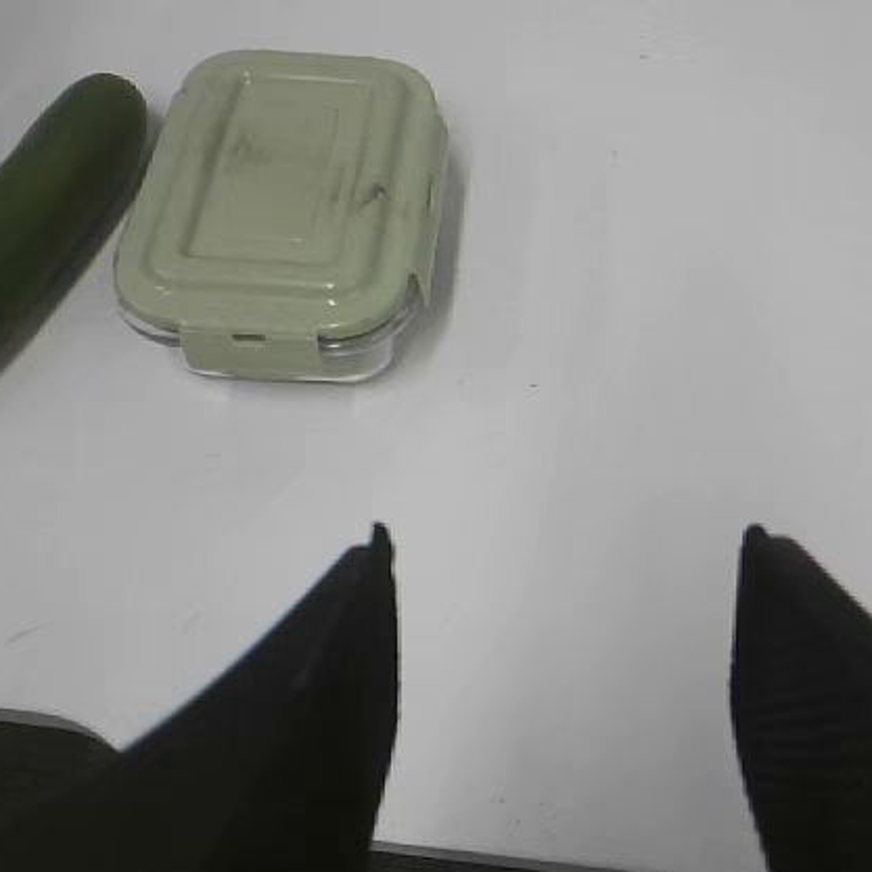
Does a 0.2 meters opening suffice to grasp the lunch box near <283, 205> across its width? Yes
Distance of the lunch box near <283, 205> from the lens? Around 36.3 centimeters
